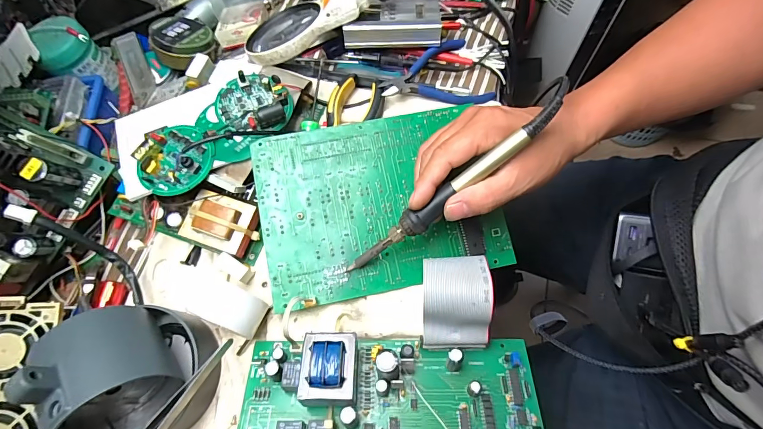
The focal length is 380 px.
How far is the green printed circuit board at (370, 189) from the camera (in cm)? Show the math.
Edge pixels: (266, 261), (505, 218)
Real span across the line of sight ~ 22.1 cm
Span in the image = sqrt((505 - 266)**2 + (261 - 218)**2) = 243 px
Depth = focal length * real span / span in the image = 380 * 22.1 / 243 = 34.6 cm
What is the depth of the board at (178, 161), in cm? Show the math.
Edge pixels: (131, 155), (215, 155)
Real span across the line of sight ~ 7.6 cm
Span in the image = 215 - 131 = 84 px
Depth = focal length * real span / span in the image = 380 * 7.6 / 84 = 34.4 cm
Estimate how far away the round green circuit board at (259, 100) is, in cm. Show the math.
Edge pixels: (215, 101), (293, 101)
Real span across the line of sight ~ 7.5 cm
Span in the image = 293 - 215 = 78 px
Depth = focal length * real span / span in the image = 380 * 7.5 / 78 = 36.5 cm
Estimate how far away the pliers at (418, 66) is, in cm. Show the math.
Edge pixels: (382, 93), (496, 93)
Real span across the line of sight ~ 12.2 cm
Span in the image = 496 - 382 = 114 px
Depth = focal length * real span / span in the image = 380 * 12.2 / 114 = 40.7 cm
